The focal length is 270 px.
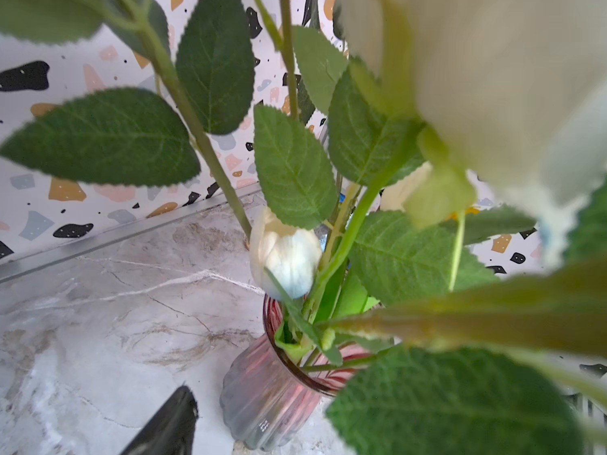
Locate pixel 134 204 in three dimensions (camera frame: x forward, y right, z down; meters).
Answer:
(0.436, -0.282, -0.036)

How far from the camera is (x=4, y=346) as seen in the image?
0.876 ft

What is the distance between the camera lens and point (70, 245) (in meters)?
0.374

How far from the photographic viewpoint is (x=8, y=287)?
0.306 meters

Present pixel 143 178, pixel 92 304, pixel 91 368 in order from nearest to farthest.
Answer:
pixel 143 178 < pixel 91 368 < pixel 92 304

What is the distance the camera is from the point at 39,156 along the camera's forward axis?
63mm

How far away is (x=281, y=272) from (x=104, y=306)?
1.076ft

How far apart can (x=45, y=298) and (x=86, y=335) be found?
72mm

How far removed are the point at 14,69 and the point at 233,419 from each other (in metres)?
0.392

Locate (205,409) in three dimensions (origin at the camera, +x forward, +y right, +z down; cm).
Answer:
(30.1, -11.6, 20.0)

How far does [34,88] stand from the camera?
26.1 cm

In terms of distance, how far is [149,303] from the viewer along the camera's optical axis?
1.162 feet

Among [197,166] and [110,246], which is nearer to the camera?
[197,166]

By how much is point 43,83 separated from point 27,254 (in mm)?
221

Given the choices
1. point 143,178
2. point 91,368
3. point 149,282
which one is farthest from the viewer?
point 149,282

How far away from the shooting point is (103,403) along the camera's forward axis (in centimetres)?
26.8

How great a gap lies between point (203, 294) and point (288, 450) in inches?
8.60

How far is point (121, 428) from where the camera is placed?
0.857 feet

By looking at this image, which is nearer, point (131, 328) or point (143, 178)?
point (143, 178)

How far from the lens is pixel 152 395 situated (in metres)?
0.290

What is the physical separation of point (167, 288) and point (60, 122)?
358 millimetres

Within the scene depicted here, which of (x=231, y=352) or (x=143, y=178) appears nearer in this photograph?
(x=143, y=178)

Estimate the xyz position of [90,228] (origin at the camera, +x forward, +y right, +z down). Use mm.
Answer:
(398, -330, 2)
